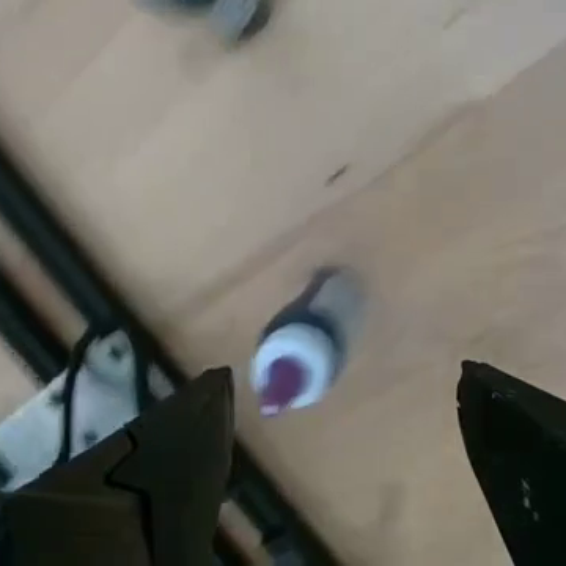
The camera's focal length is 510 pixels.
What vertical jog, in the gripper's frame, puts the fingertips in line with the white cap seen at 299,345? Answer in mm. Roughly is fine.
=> down 27 millimeters
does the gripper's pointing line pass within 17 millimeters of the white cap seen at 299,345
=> no
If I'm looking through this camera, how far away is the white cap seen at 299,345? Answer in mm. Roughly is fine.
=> about 184 millimeters
